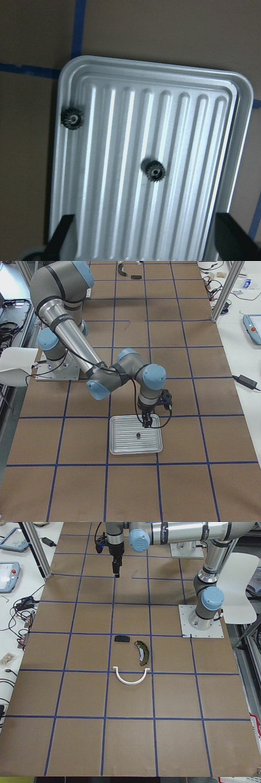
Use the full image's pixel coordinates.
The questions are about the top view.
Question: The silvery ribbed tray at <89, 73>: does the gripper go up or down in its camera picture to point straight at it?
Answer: up

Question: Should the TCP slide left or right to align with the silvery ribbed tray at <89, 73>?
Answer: left

